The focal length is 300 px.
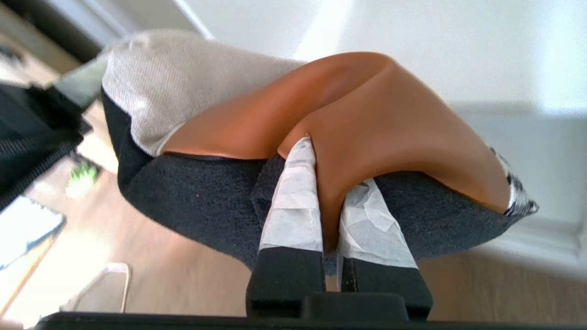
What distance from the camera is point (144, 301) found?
1.294m

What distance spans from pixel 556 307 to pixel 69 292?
201.8 cm

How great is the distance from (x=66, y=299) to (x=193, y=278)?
2.694ft

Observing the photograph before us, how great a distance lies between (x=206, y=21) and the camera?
1.754 ft

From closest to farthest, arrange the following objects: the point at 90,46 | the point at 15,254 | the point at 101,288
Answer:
the point at 90,46 → the point at 101,288 → the point at 15,254

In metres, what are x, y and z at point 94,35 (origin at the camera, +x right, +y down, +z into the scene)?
(-0.347, -0.228, 0.506)

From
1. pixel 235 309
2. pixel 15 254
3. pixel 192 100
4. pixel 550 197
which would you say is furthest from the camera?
pixel 15 254

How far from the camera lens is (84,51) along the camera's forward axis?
53.7 cm

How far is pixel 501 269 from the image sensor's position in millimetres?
783

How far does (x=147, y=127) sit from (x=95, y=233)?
190.9 centimetres

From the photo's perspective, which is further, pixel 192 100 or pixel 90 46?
pixel 90 46

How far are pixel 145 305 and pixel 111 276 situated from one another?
325 millimetres

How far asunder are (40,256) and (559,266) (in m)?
2.523

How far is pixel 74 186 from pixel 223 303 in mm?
1683

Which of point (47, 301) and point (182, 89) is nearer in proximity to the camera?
point (182, 89)

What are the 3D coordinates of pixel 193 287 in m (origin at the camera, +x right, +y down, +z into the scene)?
(-0.422, 0.507, 1.231)

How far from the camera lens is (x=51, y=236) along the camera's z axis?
1.897m

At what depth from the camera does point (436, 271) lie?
2.455ft

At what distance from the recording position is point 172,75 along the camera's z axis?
0.203 m

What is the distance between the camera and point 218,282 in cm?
119.8

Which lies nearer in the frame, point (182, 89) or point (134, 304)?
point (182, 89)

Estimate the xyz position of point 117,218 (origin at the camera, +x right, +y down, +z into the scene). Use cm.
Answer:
(-103.4, 30.2, 171.0)

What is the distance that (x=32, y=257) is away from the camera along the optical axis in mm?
1851
